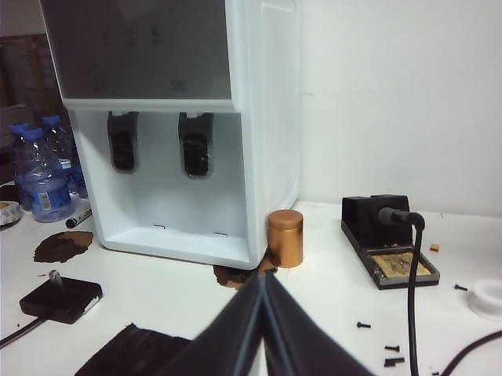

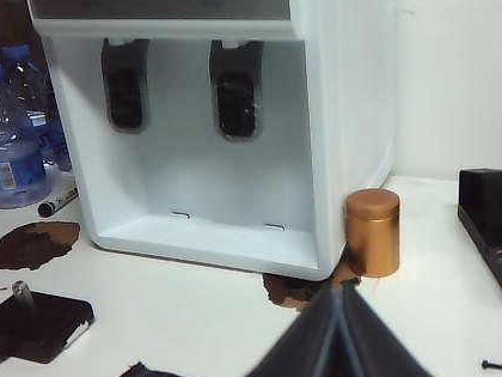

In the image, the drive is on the left.
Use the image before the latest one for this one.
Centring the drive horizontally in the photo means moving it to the right.
